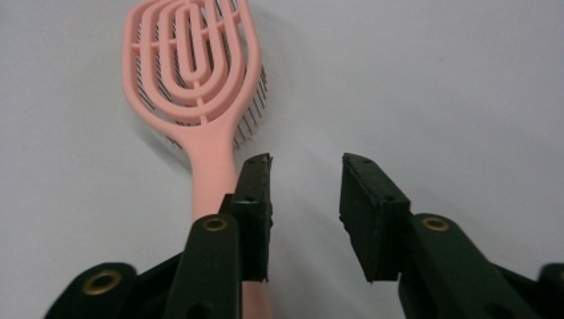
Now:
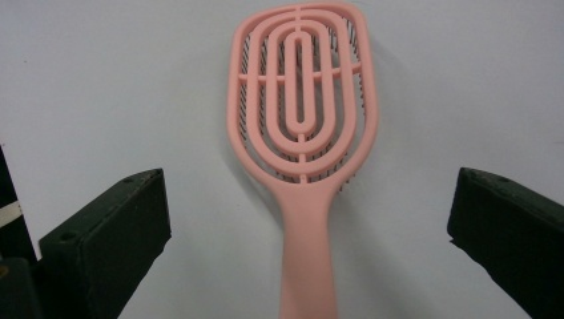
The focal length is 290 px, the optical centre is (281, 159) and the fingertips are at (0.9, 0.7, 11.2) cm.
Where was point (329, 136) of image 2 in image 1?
[220, 76]
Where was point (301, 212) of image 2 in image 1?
[204, 148]
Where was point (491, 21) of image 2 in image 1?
out of view
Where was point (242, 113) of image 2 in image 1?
[140, 77]
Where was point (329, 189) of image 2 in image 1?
[228, 122]
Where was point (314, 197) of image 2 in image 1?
[216, 133]
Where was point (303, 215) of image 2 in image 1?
[207, 151]
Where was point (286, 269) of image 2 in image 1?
[194, 200]
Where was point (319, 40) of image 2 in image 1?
[205, 6]
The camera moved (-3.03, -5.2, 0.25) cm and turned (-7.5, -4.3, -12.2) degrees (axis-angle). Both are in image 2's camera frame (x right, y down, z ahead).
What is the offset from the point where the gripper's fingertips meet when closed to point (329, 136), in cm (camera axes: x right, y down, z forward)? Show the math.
In image 1: (220, 76)
Lens distortion: small
Without the rotation = (220, 76) rotated by (7.5, 4.3, 12.2) degrees = (263, 25)
Shift in y = 25 − 136 = -111 px
Pixels from centre = 25 − 159 = -134 px
Depth = (focal length × move down − pixels from centre × move ahead) ÷ shift = (290 × (-5.2) − (-134) × 0.25) ÷ (-111) = (-1508 − (-33.5)) ÷ (-111) = -1474.5 ÷ (-111) = 13.3 cm
Right of the camera = (x − centre x) × depth ÷ focal length = (329 − 281) × 13.3 ÷ 290 = 2.2 cm
Down from the camera = (y − centre y) × depth ÷ focal length = (136 − 159) × 13.3 ÷ 290 = -1.1 cm
Offset = (right, down, depth) − fingertips = (2.2, -1.1, 13.3) − (0.9, 0.7, 11.2) = (1.3, -1.8, 2.1) cm
Between the fingers? no
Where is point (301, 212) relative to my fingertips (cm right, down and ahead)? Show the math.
In image 1: (204, 148)
Lens distortion: small
Without the rotation = (204, 148) rotated by (7.5, 4.3, 12.2) degrees = (234, 96)
Shift in y = 96 − 212 = -116 px
Pixels from centre = 96 − 159 = -63 px
Depth = (focal length × move down − pixels from centre × move ahead) ÷ shift = (290 × (-5.2) − (-63) × 0.25) ÷ (-116) = (-1508 − (-15.75)) ÷ (-116) = -1492.25 ÷ (-116) = 12.9 cm
Right of the camera = (x − centre x) × depth ÷ focal length = (301 − 281) × 12.9 ÷ 290 = 0.9 cm
Down from the camera = (y − centre y) × depth ÷ focal length = (212 − 159) × 12.9 ÷ 290 = 2.4 cm
Offset = (right, down, depth) − fingertips = (0.9, 2.4, 12.9) − (0.9, 0.7, 11.2) = (0.0, 1.7, 1.7) cm
Between the fingers? no
